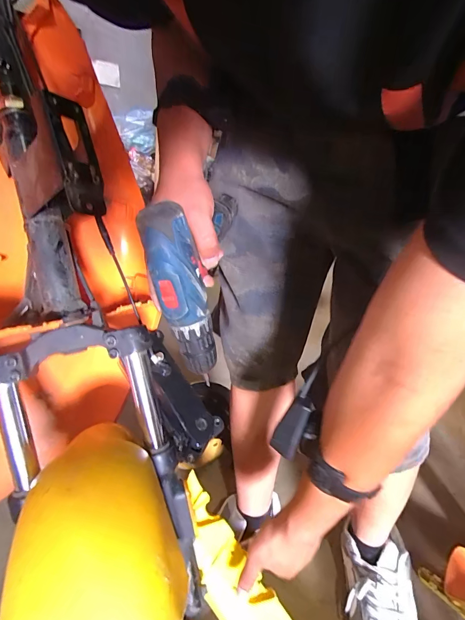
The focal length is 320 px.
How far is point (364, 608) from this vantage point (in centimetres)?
51.8

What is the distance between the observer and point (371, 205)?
35.5 centimetres

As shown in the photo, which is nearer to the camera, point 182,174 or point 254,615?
point 182,174

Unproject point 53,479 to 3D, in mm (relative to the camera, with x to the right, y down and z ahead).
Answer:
(-170, 162, 305)

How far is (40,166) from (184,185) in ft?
0.49

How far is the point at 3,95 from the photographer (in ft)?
1.20

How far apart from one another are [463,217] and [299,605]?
0.70 meters

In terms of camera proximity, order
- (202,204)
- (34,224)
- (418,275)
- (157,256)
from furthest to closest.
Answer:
1. (34,224)
2. (202,204)
3. (157,256)
4. (418,275)

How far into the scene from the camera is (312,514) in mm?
321

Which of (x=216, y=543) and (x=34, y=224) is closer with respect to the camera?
(x=34, y=224)

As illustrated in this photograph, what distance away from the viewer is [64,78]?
462mm

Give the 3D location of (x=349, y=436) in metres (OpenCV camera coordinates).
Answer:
(0.099, 0.107, 0.270)

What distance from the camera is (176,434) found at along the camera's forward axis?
411mm

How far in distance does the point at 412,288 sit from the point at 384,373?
0.07 metres

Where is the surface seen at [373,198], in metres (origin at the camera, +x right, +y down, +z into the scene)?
(0.155, -0.122, 0.351)

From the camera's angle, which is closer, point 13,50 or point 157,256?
point 157,256

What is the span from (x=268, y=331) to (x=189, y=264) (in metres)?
0.20

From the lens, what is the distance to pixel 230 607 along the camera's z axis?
0.44 m

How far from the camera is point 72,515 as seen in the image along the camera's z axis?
0.27 m

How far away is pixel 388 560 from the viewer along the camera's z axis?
54.3 cm

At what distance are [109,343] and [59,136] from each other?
0.21m

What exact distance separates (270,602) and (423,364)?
0.43m

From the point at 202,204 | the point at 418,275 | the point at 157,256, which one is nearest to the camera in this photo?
the point at 418,275
